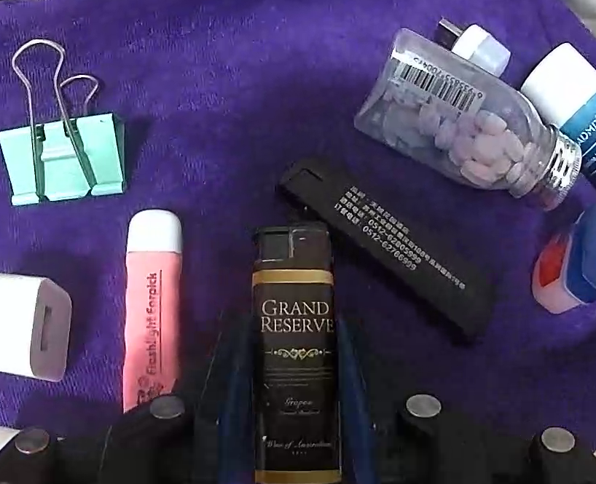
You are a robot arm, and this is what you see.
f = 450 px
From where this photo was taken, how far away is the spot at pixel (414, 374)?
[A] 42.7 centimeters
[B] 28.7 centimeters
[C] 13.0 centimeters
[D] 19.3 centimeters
C

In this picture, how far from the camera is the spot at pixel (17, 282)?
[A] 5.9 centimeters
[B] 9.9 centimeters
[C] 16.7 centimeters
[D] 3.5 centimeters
B

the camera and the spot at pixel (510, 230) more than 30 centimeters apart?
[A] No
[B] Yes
A

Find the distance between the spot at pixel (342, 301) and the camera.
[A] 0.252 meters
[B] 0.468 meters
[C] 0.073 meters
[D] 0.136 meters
D

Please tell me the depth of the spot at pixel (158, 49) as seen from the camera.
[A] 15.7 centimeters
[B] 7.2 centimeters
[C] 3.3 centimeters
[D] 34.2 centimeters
A

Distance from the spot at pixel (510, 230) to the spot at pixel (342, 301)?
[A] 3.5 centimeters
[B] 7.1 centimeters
B

